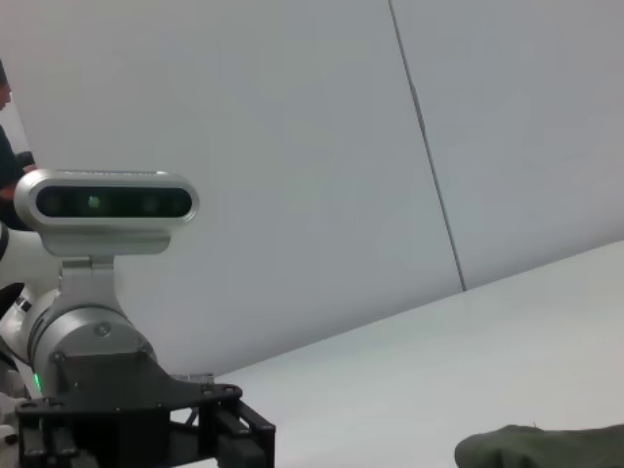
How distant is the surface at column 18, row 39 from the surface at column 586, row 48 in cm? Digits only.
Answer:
61.9
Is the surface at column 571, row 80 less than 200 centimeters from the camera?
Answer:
Yes.
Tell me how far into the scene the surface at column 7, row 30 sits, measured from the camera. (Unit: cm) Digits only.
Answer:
80.3
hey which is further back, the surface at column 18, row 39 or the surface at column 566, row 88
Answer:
surface at column 566, row 88
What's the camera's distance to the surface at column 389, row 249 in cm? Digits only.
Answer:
91.4
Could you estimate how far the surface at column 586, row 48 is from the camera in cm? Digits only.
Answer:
94.4
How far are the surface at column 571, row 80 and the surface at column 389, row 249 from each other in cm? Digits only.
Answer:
28.7
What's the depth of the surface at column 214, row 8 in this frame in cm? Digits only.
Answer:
84.5
